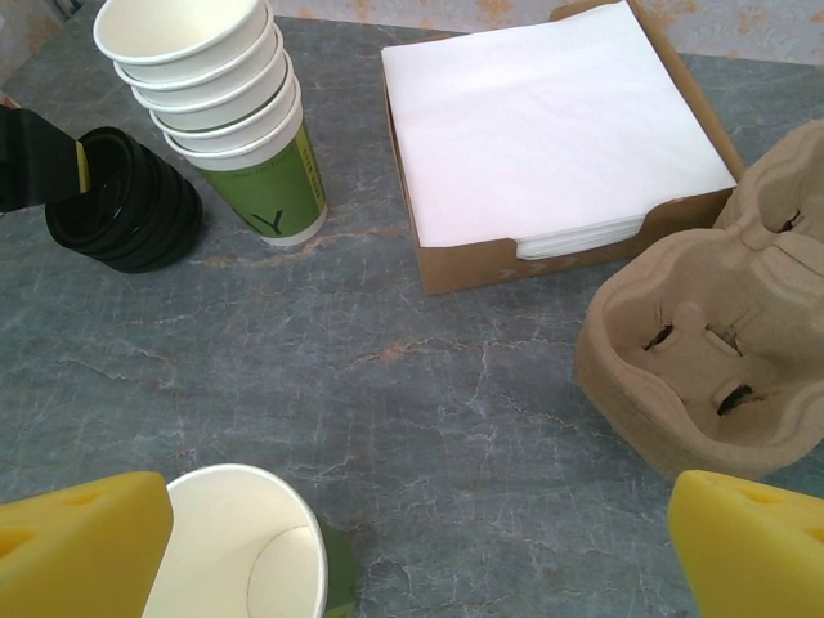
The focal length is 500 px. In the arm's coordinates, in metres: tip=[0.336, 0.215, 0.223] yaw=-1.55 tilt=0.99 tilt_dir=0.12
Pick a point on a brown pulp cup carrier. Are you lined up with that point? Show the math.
Brown pulp cup carrier: at (699, 357)
Going straight down, the gripper lands at: (474, 563)
Error right in the picture: about 0.124 m
Error up in the picture: about 0.092 m
Picture right, in the arm's axes = (cos(yaw), sin(yaw)) = (cos(-1.55), sin(-1.55)) = (0.021, -1.000)
Picture up, in the arm's axes = (-sin(yaw), cos(yaw)) = (1.000, 0.021)
Move = error right * picture right + error up * picture up = 0.124 * (0.021, -1.000) + 0.092 * (1.000, 0.021) = (0.095, -0.122) m
Target = tip + move = (0.336, 0.215) + (0.095, -0.122) = (0.431, 0.093) m
Length of the move = sqrt(0.095^2 + (-0.122)^2) = 0.155 m
Lined up (within 0.02 m)? 0.155 >= 0.02, so no
